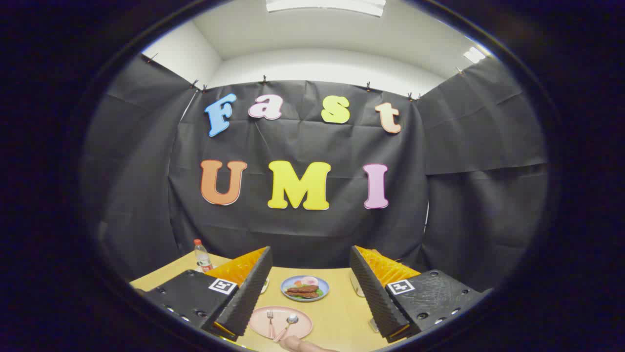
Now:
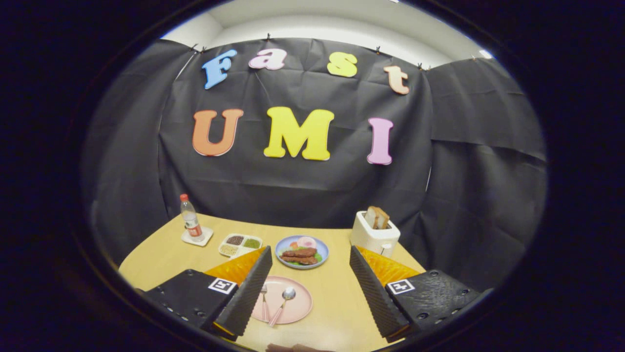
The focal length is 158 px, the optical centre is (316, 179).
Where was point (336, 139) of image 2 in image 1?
[334, 189]
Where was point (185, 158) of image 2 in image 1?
[195, 203]
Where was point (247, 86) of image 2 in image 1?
[248, 137]
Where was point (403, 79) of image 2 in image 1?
[394, 116]
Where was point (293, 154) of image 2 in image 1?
[294, 206]
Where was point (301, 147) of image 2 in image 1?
[302, 199]
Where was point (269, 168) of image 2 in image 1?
[273, 218]
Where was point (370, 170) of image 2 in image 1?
[368, 215]
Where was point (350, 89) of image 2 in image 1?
[345, 137]
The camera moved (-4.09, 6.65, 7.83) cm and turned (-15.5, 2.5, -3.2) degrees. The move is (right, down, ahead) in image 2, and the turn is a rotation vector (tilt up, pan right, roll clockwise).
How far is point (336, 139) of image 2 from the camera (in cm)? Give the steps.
In image 1: (334, 189)
Lens distortion: too large to triangulate
Depth by eye ≈ 80.3 cm
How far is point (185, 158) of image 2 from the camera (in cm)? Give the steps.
In image 1: (195, 203)
Lens distortion: too large to triangulate
Depth by eye ≈ 67.1 cm
